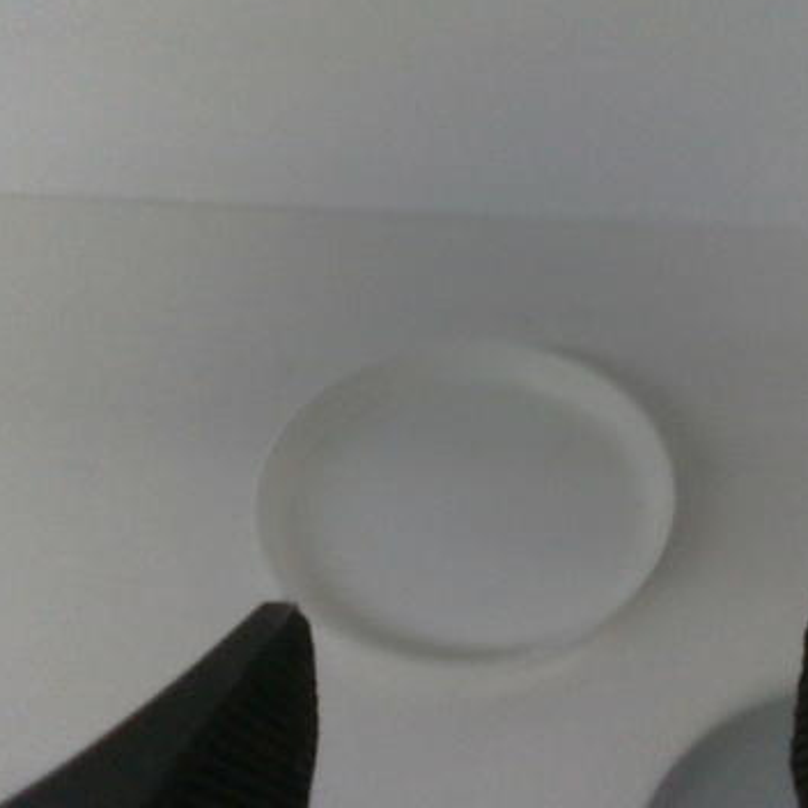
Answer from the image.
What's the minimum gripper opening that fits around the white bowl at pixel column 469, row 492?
18.5 cm
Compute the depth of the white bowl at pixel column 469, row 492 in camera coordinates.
47.4 cm
